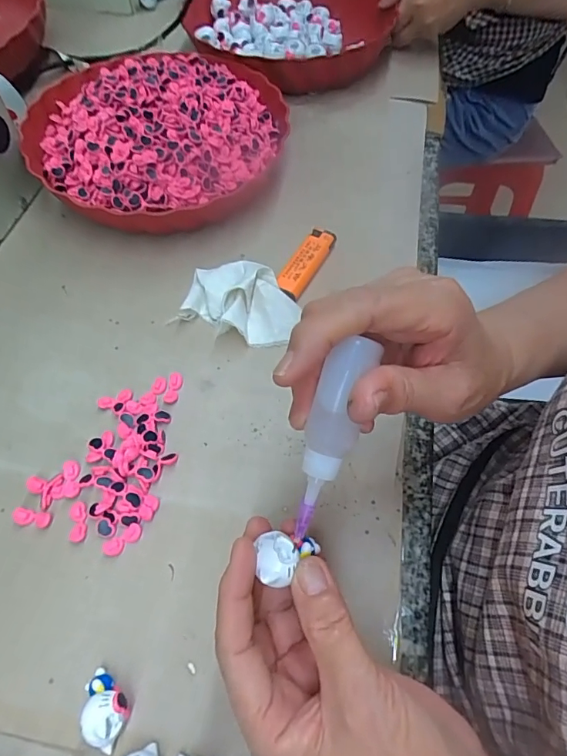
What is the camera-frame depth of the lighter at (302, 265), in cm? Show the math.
Edge pixels: (328, 231), (285, 293)
Physical span parallel to the image plane: about 6.4 cm
Span in the image = sqrt((328 - 285)^2 + (293 - 231)^2) = 75 px
Focal length: about 460 px
Depth = focal length * physical span / span in the image = 460 * 6.4 / 75 = 39.3 cm
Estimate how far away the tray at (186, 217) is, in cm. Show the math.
Edge pixels: (20, 136), (286, 139)
Physical span parallel to the image plane: about 25.2 cm
Span in the image = sqrt((286 - 20)^2 + (139 - 136)^2) = 266 px
Depth = focal length * physical span / span in the image = 460 * 25.2 / 266 = 43.6 cm
